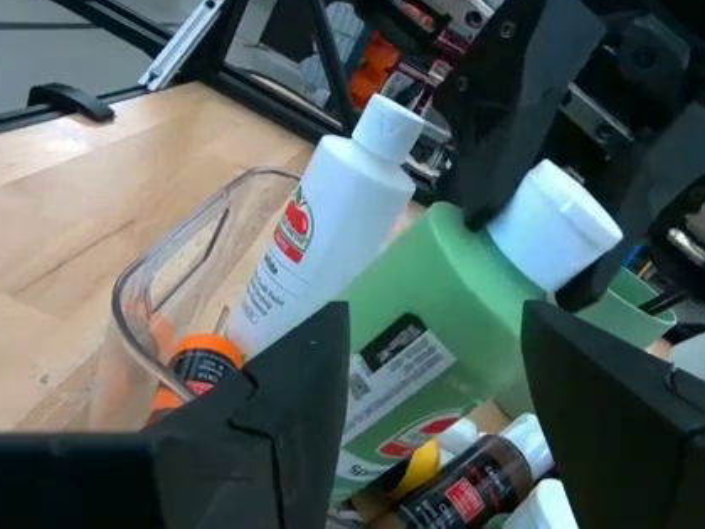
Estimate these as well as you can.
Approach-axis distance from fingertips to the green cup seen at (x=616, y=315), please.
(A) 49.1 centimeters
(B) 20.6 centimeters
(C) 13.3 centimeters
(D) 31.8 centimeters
(B) 20.6 centimeters

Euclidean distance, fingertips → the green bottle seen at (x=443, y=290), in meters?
0.017 meters

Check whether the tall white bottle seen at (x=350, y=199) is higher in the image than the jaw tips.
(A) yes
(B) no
(A) yes

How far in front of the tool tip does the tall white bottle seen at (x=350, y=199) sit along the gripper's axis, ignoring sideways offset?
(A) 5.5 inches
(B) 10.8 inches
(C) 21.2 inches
(A) 5.5 inches

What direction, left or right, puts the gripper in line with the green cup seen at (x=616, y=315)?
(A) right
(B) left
(A) right

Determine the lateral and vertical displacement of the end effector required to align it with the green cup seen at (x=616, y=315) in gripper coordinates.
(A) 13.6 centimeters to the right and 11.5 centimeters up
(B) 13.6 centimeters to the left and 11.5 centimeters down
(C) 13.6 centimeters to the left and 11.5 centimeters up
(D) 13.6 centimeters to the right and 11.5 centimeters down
(D) 13.6 centimeters to the right and 11.5 centimeters down

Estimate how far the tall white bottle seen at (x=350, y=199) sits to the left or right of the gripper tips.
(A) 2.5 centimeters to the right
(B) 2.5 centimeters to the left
(B) 2.5 centimeters to the left

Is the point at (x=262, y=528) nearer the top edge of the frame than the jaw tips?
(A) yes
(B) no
(B) no

